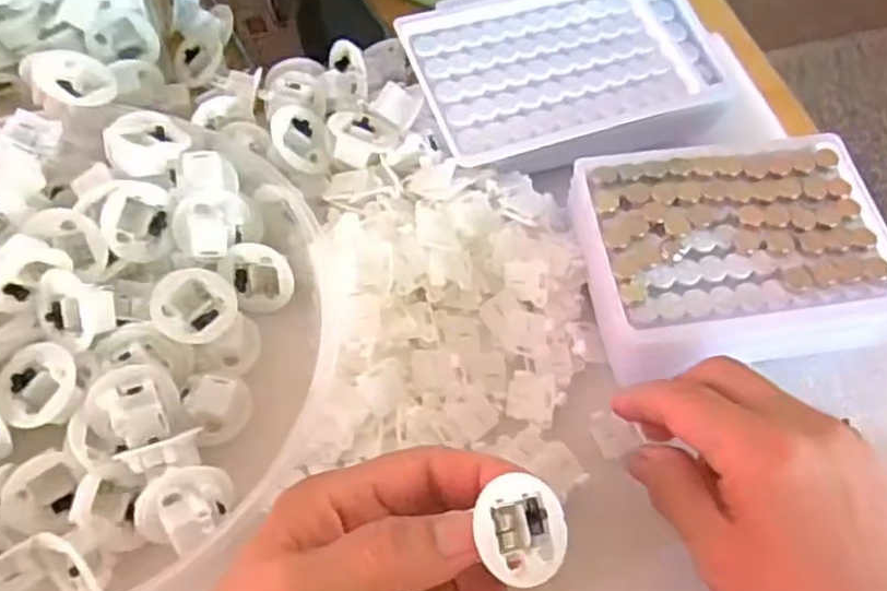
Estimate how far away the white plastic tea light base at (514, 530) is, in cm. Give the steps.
Endpoints: (519, 471), (519, 588)
True size ≈ 3.6 cm
Apparent size = 588 - 471 = 117 px
Focal length ≈ 760 px
Depth = focal length * true size / apparent size = 760 * 3.6 / 117 = 23.4 cm
